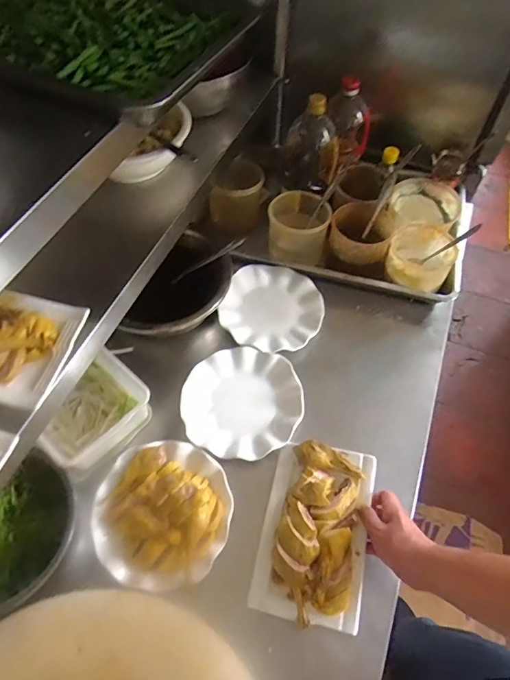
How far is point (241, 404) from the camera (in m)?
0.762
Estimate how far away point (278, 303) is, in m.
0.876
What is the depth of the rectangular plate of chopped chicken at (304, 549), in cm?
65.4
